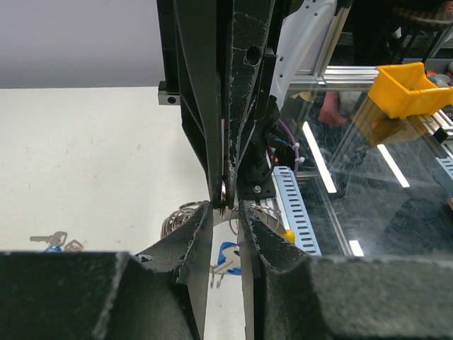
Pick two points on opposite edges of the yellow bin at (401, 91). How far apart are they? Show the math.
Real size ≈ 13.0 cm
Opposite edges: (407, 64), (412, 115)
Size in pixels = √((412 - 407)² + (115 - 64)²) = 51 px
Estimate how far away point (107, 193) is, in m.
0.477
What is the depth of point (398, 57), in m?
1.882
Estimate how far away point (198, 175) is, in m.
0.518
